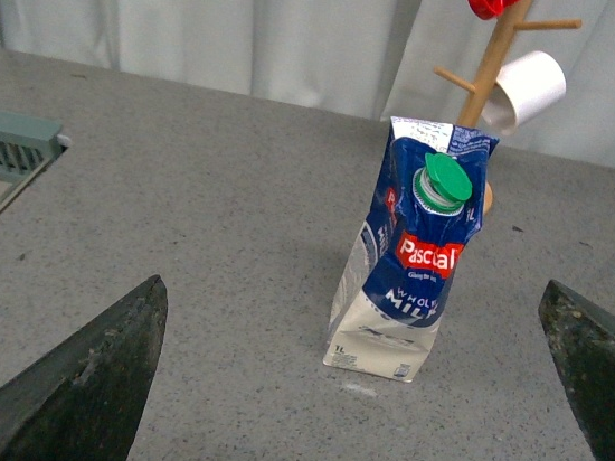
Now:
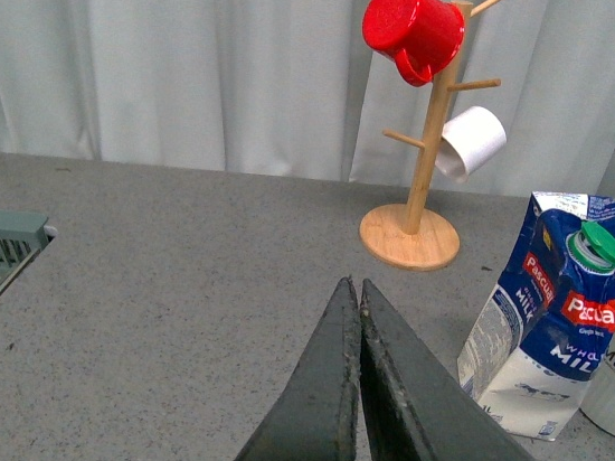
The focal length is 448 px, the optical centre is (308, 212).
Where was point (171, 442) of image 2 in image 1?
[182, 372]
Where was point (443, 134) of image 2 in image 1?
[497, 79]
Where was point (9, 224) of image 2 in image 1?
[21, 129]
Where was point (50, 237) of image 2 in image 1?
[64, 148]
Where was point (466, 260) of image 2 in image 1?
[497, 217]
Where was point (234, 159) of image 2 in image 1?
[260, 83]
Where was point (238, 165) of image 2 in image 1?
[265, 90]
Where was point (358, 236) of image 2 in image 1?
hidden
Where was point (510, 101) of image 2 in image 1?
[572, 50]
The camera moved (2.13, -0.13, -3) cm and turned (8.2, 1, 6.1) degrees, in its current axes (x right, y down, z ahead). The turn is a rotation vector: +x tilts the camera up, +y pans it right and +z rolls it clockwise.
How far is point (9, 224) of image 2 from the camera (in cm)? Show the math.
Same point in image 1: (21, 129)
Lens distortion: small
Corrected for the turn = (21, 129) rotated by (-8.2, -1, -6.1) degrees = (9, 225)
Shift in y = 225 − 224 = 1 px, too small to triangulate
Depth ≈ 55.9 cm
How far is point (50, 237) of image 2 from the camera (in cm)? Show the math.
Same point in image 1: (64, 148)
Lens distortion: small
Corrected for the turn = (64, 148) rotated by (-8.2, -1, -6.1) degrees = (53, 239)
Shift in x = 53 − 50 = 3 px, too small to triangulate
Depth ≈ 58.0 cm
